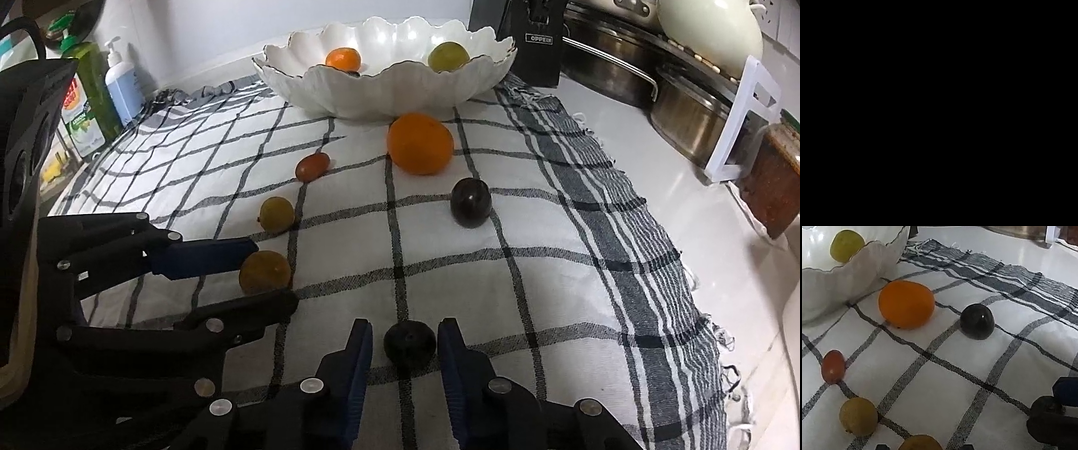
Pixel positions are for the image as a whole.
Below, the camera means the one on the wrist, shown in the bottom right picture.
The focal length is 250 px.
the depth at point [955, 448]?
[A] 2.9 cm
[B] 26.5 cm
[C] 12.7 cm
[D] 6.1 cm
C
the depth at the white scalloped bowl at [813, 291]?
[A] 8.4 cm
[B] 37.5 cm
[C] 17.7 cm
C
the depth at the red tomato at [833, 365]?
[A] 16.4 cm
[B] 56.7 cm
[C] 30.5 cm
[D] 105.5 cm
A
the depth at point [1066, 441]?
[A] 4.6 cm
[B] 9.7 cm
B
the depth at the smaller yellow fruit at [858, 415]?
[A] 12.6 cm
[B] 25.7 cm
A
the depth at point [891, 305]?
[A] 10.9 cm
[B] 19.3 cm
B
